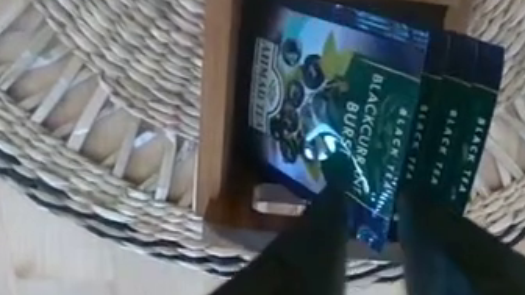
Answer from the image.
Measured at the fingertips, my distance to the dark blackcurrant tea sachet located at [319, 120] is 2.2 in.
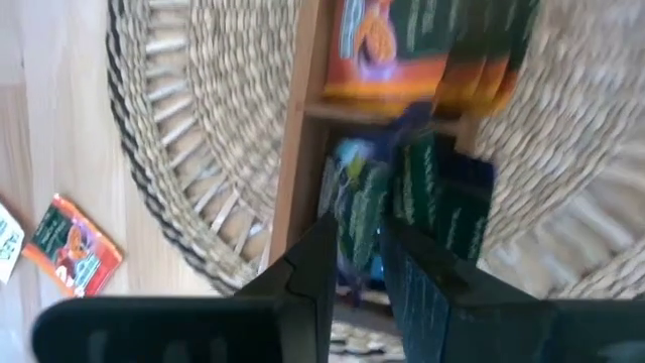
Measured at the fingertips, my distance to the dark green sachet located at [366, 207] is 0.7 in.
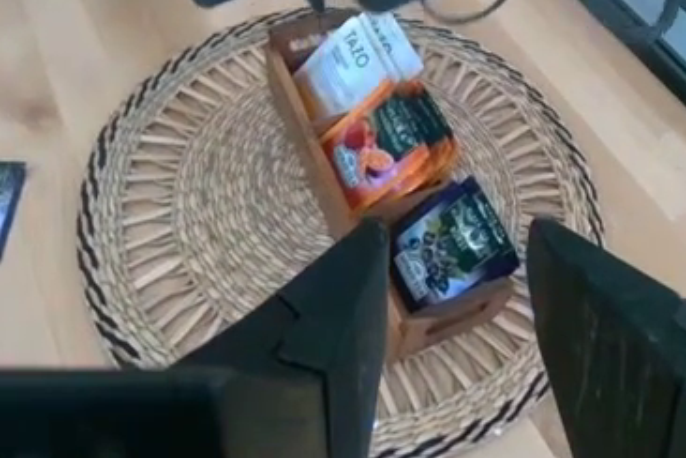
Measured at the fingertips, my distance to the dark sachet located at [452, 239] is 10.9 in.
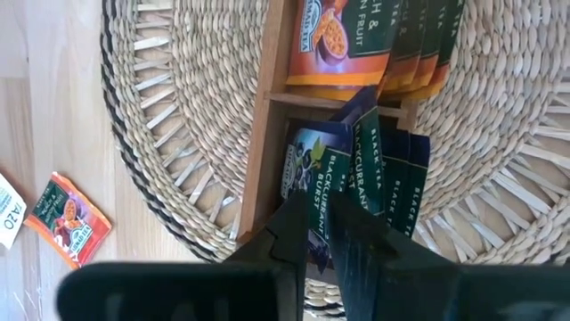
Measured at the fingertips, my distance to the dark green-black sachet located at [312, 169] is 1.4 in.
